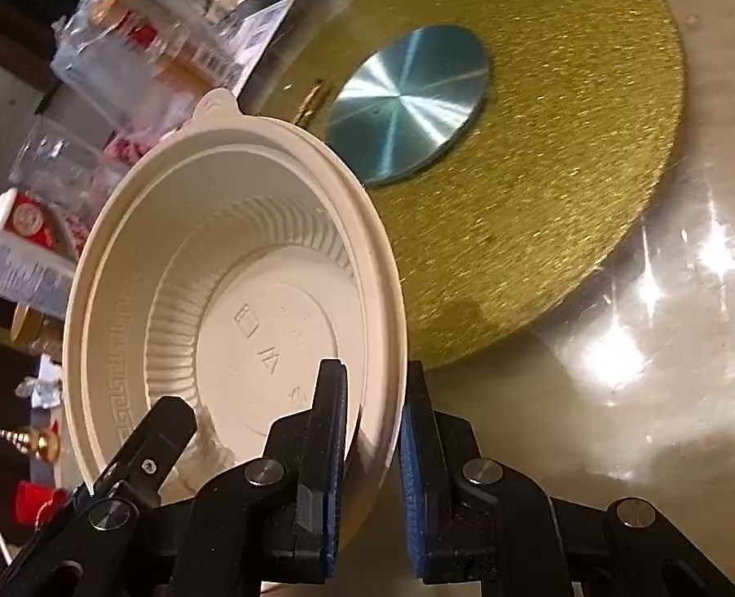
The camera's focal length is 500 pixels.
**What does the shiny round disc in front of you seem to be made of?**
Brushed metal

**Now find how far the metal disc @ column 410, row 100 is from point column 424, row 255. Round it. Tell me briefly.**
Around 4 inches.

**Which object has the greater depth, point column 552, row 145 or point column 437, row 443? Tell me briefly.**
Point column 552, row 145 is further.

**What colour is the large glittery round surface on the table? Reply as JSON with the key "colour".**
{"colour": "gold"}

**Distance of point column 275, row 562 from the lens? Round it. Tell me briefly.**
Somewhere near 3 inches.

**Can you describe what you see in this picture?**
My black gripper fingers are at the rim of a cream disposable bowl, beside a glittery gold round surface with a shiny disc at its centre, with assorted clutter on the left.

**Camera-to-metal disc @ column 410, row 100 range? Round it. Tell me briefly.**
The metal disc @ column 410, row 100 sits about 11 inches away.

